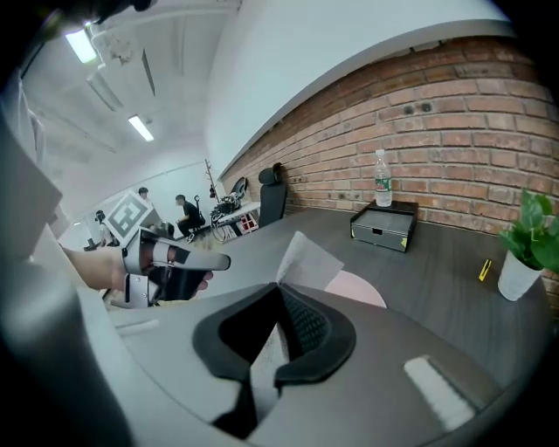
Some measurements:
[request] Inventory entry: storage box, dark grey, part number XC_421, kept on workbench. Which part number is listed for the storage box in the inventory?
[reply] The storage box is listed under part number XC_421.
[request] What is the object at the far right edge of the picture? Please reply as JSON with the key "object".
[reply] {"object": "potted plant"}
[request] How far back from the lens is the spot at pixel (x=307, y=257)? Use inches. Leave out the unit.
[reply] 5.1
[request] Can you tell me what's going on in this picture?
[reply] A gripper reaches over a dark table holding a pink plate, a box with a bottle on it and a potted plant, while a gloved hand is visible on the left and someone sits in the background.
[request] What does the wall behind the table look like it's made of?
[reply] Reddish-brown bricks
